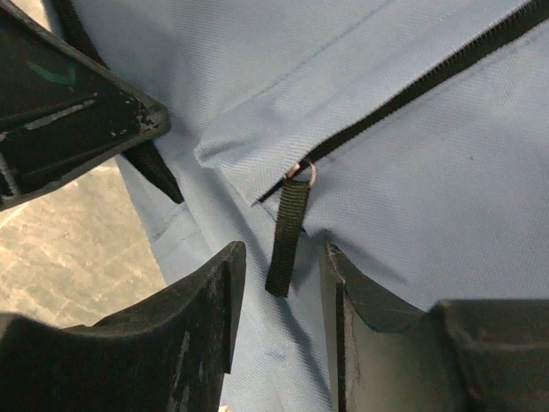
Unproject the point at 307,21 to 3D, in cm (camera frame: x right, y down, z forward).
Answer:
(1.4, -7.5, 15.3)

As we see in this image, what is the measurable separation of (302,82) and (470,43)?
2.52 inches

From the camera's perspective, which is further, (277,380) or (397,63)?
(277,380)

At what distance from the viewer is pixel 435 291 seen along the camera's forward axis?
153 mm

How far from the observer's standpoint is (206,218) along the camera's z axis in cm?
18.5

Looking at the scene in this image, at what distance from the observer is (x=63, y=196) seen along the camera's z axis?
26.1 cm

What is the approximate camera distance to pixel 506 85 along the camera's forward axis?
0.13 m

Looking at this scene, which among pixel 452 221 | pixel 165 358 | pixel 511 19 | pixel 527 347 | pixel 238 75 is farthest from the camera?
pixel 238 75

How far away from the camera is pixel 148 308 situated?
0.281 ft

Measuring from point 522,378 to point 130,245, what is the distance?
0.25m

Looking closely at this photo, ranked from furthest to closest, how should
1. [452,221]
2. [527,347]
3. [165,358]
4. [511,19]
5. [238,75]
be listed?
[238,75], [452,221], [511,19], [165,358], [527,347]

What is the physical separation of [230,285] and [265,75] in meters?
0.09

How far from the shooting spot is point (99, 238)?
0.26 meters

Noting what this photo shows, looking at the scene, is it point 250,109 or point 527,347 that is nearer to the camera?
point 527,347

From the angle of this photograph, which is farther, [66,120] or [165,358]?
[66,120]

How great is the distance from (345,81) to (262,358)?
0.13 metres

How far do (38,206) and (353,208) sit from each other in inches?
8.78

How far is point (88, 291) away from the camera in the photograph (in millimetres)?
263

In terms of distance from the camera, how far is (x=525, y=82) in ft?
0.42

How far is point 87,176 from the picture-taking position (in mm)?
254

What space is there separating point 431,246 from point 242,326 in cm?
9.4

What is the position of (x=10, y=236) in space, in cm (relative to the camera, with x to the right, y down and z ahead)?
(-18.7, 2.2, 27.7)

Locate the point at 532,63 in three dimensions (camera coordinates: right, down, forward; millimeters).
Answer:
(91, -51, 127)
